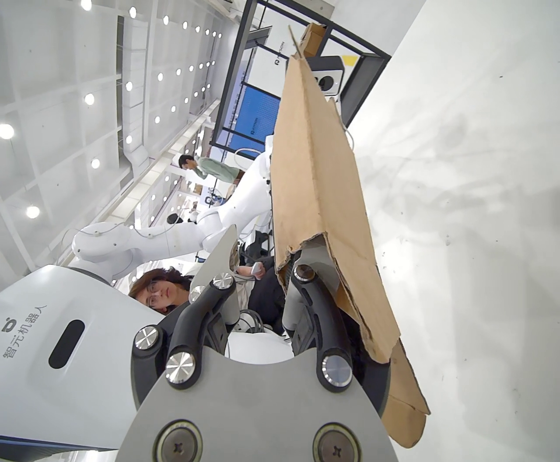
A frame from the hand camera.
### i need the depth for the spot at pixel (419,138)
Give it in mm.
I'd estimate 307 millimeters.

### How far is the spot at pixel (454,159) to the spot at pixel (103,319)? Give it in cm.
Somewhere around 56.2 centimeters.

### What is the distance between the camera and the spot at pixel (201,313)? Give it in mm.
Roughly 76 millimeters.

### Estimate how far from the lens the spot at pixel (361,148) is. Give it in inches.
Somewhere near 17.9 inches.

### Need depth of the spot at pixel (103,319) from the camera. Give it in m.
The depth is 0.333 meters.

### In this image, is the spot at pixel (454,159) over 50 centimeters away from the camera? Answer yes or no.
no

